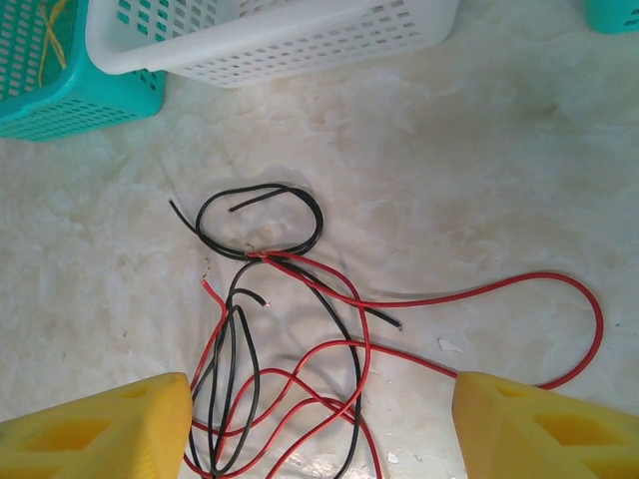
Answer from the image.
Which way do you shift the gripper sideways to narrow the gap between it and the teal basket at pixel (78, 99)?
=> left
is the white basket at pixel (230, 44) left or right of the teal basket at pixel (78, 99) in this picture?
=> right
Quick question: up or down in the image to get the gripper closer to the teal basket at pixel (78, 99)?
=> up
